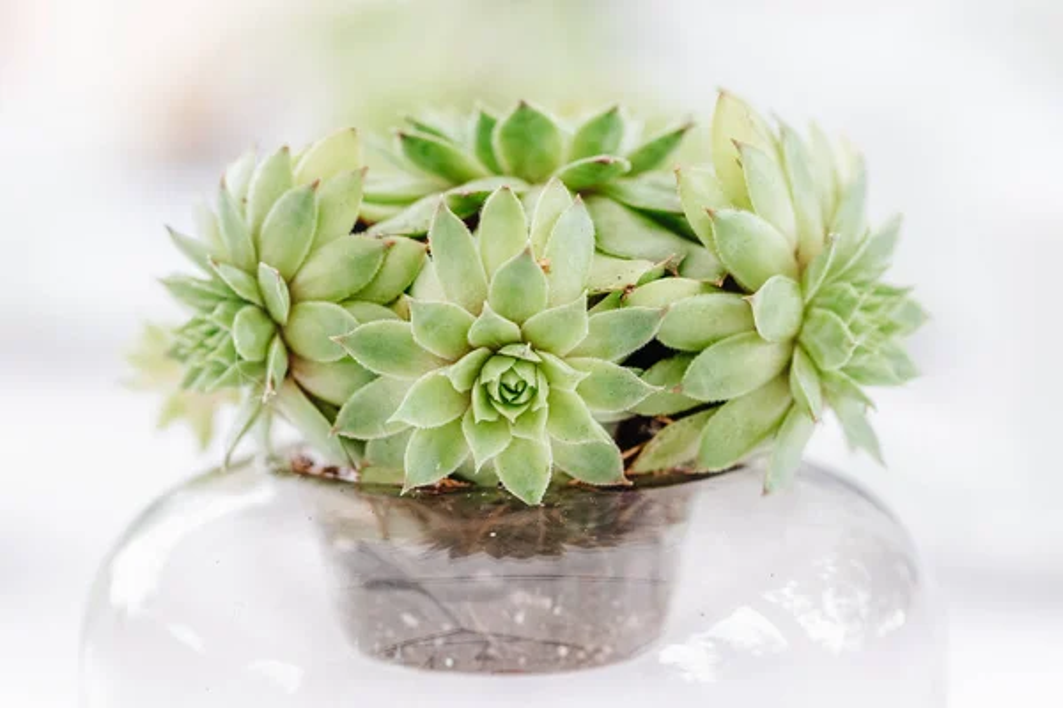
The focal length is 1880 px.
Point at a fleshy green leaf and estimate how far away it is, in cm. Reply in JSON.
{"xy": [727, 138], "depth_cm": 35.3}
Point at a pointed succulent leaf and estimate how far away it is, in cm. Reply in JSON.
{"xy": [803, 197], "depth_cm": 35.3}
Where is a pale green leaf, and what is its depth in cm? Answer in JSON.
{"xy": [736, 367], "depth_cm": 34.1}
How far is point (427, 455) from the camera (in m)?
0.33
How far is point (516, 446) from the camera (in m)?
0.34
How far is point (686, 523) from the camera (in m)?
0.37
